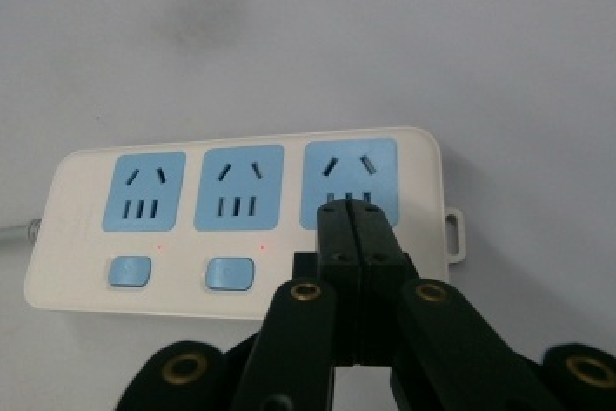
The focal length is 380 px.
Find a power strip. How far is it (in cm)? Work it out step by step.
Location: (235, 222)
Opposite edges: (227, 139), (240, 318)
Span in pixels = √((240 - 227)² + (318 - 139)²) = 179 px
Real span ≈ 7.0 cm
Distance = focal length · real span / span in pixels = 380 · 7.0 / 179 = 14.9 cm
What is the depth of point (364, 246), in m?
0.080
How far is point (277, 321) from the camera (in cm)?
6.4
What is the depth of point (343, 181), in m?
0.137
